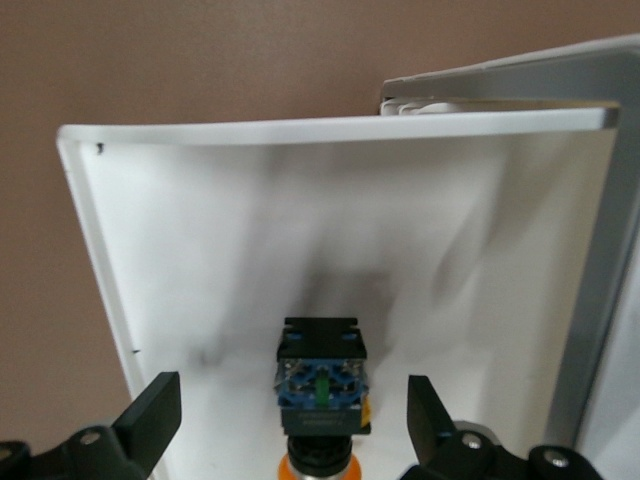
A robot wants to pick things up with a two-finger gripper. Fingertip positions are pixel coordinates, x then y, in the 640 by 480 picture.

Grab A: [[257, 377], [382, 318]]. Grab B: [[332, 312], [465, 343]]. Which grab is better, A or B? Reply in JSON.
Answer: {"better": "A", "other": "finger_hits_object"}

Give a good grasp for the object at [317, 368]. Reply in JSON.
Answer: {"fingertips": [[256, 362], [392, 363]]}

